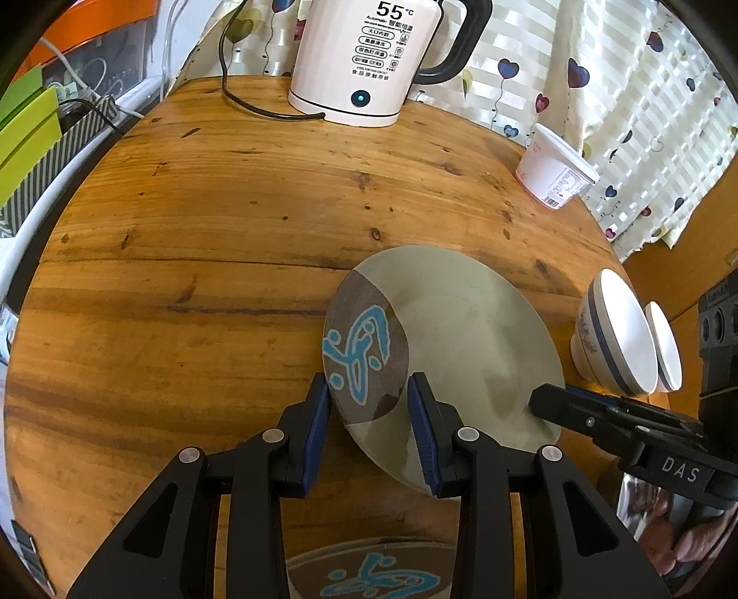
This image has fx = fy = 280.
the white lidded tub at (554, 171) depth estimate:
10.8 inches
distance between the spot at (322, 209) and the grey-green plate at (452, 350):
5.1 inches
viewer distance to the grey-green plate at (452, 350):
6.1 inches
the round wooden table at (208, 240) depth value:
6.0 inches
